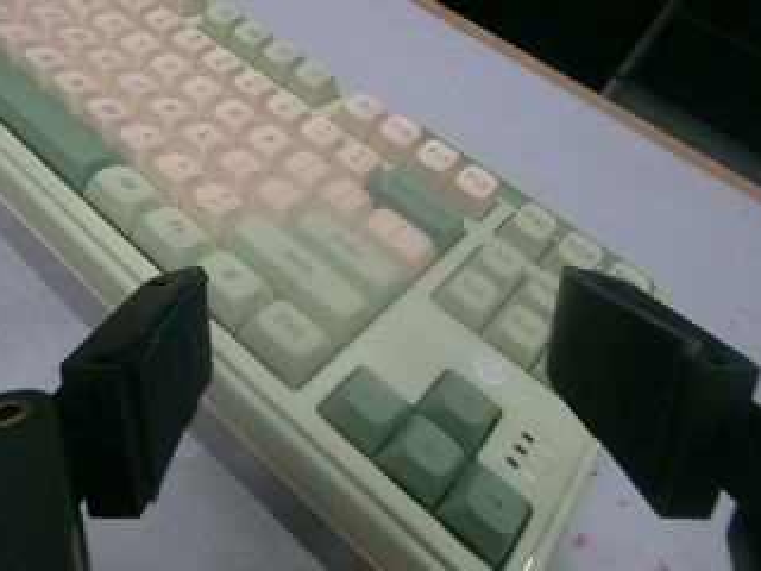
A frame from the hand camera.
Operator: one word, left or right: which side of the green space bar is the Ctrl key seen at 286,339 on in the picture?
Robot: right
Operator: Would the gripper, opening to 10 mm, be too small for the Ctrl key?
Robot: Yes
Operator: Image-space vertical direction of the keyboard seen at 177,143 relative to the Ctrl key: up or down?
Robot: up
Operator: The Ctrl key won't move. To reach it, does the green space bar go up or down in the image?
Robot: down
